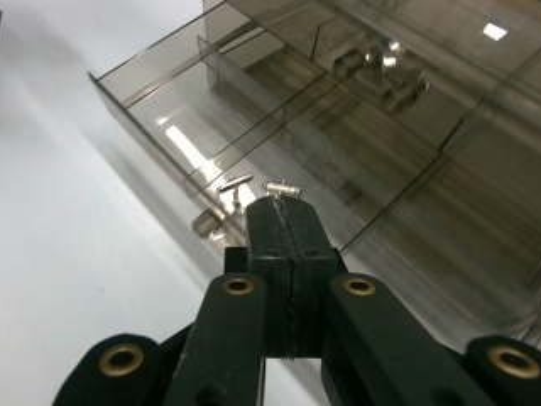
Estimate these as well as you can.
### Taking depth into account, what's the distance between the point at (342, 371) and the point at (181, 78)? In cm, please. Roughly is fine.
24 centimeters

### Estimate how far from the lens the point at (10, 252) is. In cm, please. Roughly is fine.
19 centimeters

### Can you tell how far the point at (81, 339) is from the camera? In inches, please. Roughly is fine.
7 inches

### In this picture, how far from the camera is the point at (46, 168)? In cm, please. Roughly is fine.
22 centimeters

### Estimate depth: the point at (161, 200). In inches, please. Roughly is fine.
8 inches

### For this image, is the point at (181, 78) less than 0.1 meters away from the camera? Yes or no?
No

